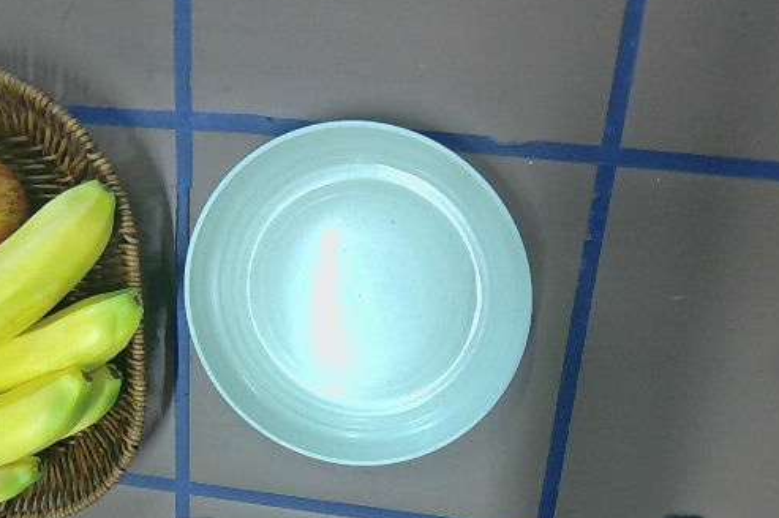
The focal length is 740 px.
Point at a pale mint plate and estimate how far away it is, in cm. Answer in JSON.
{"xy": [359, 292], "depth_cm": 43.0}
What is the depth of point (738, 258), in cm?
40.5
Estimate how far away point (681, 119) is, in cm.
38.8
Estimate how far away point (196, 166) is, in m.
0.43
